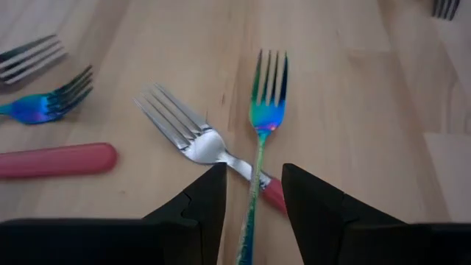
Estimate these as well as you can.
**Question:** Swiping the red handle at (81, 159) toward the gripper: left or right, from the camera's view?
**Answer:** right

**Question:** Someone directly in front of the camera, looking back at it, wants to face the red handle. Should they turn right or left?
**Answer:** right

